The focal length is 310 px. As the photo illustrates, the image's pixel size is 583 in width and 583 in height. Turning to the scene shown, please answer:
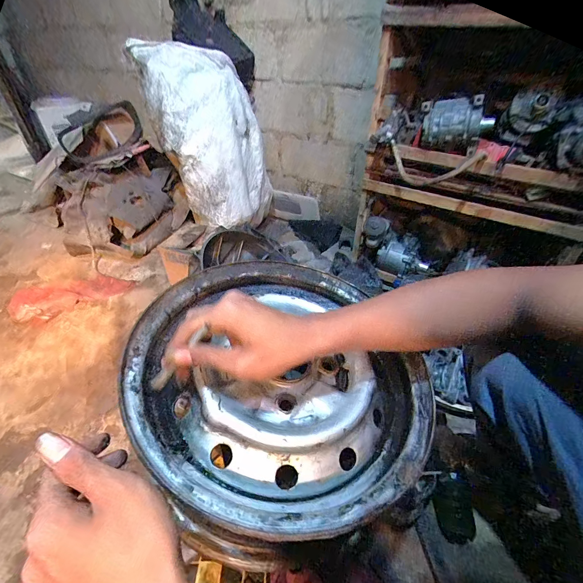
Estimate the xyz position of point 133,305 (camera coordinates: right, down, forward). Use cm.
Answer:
(-59.6, 5.1, 116.5)

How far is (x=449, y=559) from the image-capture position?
1.985ft

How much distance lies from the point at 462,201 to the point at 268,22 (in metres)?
0.955

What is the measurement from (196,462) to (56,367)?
0.892m

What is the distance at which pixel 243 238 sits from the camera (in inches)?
33.49

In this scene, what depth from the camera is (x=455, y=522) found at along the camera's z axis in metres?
0.642

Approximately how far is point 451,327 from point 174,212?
136.8 cm

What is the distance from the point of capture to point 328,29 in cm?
97.7

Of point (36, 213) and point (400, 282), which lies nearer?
point (400, 282)

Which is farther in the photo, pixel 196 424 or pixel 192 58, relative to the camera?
pixel 192 58

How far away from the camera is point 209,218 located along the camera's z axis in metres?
1.254

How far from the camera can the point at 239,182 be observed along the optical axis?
121.0cm

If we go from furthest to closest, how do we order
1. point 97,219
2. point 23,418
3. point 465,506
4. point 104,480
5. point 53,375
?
point 97,219 > point 53,375 > point 23,418 > point 465,506 > point 104,480

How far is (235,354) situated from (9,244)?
1702 millimetres

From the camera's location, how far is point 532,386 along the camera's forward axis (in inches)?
13.71

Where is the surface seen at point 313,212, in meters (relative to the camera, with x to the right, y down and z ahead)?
(0.105, -0.371, 1.457)

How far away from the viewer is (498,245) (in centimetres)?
89.6

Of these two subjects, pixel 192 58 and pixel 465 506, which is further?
pixel 192 58

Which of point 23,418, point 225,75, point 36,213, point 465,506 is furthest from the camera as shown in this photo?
point 36,213

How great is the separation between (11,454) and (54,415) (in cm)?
11.2

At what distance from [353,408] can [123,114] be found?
5.343 feet

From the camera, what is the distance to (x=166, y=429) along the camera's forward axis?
1.048 ft

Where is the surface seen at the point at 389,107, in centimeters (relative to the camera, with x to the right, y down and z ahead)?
(27.9, -52.6, 88.3)
